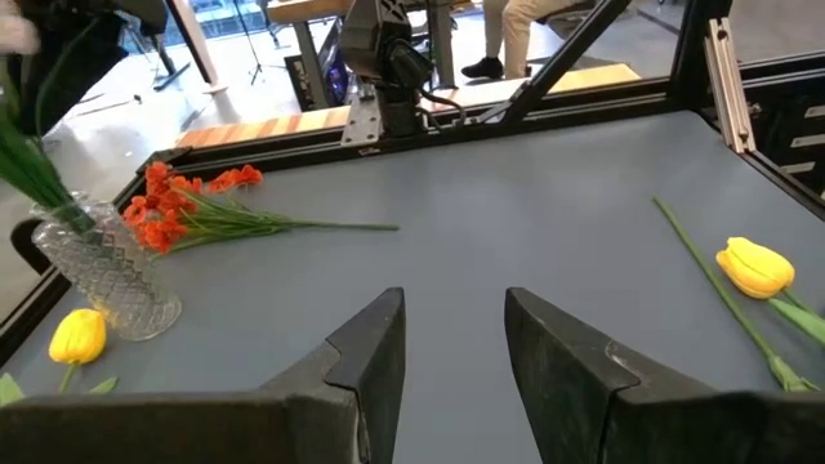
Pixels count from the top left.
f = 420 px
**Question:** is the stem at pixel (735, 308) more right than the gripper fingers
True or false?
**Answer:** True.

**Question:** The yellow tulip at pixel (757, 268) closer than 30 inches to the fingertips? True or false?
**Answer:** True.

**Question:** Along the gripper's forward direction, how far do the fingertips have left to the stem at pixel (735, 308)?
**Answer:** 6.6 inches.

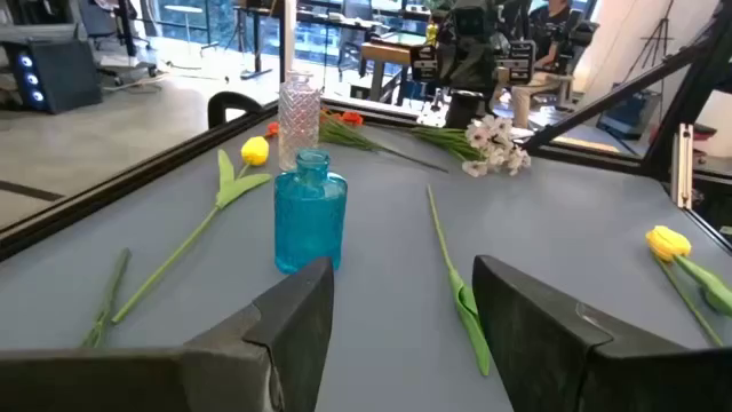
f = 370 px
**Question:** is the stem at pixel (705, 325) more right than the gripper fingers
True or false?
**Answer:** True.

**Question:** The blue vase closer than 4 inches to the fingertips? True or false?
**Answer:** False.

**Question:** Along the gripper's forward direction, how far do the fingertips have left to the stem at pixel (705, 325)?
**Answer:** 7.5 inches.

